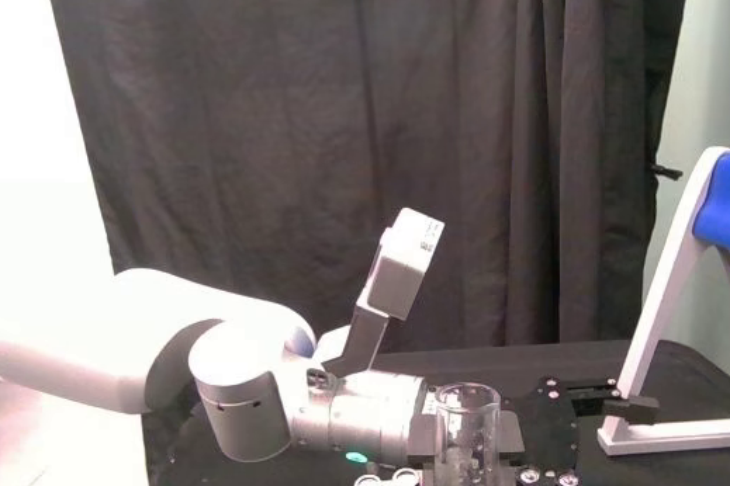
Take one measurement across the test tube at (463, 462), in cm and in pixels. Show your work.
Physical size ~ 1.6 cm
Opposite edges: (435, 462), (497, 462)
Size in the image = 497 - 435 = 62 px
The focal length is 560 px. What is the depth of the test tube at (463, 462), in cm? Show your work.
Distance from the camera = focal length * physical size / size in the image = 560 * 1.6 / 62 = 14.5 cm
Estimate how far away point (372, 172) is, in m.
1.192
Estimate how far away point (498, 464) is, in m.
0.149
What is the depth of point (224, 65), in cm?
119.3
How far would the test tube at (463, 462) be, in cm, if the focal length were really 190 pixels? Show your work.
Distance from the camera = focal length * physical size / size in the image = 190 * 1.6 / 62 = 4.9 cm
